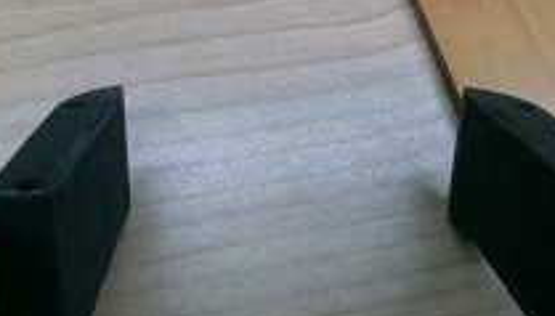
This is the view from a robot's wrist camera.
1. Check if the spot at (x=250, y=33) is closer to camera than the spot at (x=104, y=107).
no
2. What is the depth value of the spot at (x=213, y=258)?
Approximately 0.104 metres.
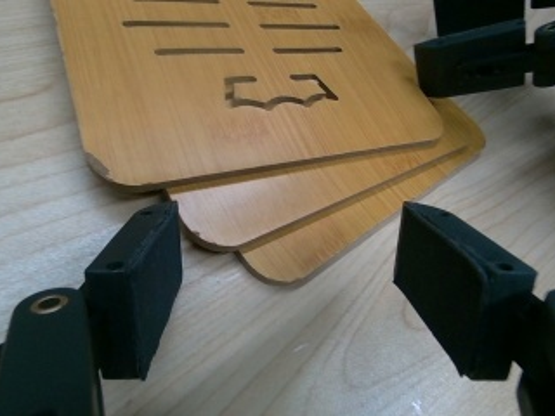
3. Check if the spot at (x=299, y=342) is closer to camera than the spot at (x=382, y=201).
yes
4. What is the depth value of the spot at (x=248, y=368)?
Approximately 0.097 metres.
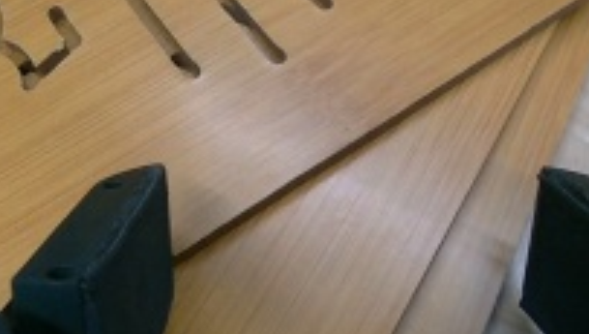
5. What is the depth value of the spot at (x=393, y=277)?
Approximately 0.106 metres.
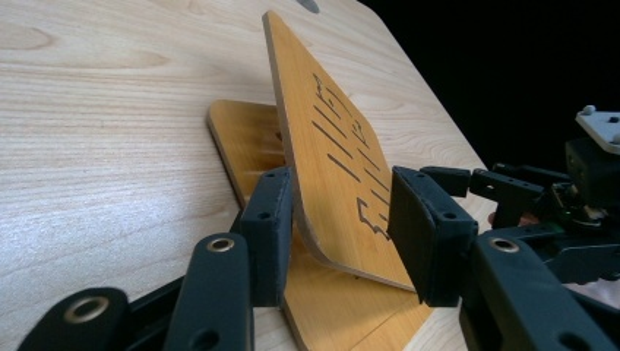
6. What is the depth value of the spot at (x=569, y=211)?
Approximately 0.194 metres.
